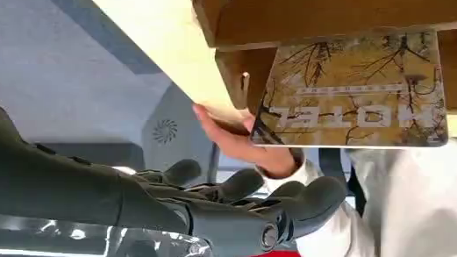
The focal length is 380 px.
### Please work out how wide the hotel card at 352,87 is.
Around 2.1 inches

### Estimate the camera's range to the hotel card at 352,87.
Around 4.6 inches

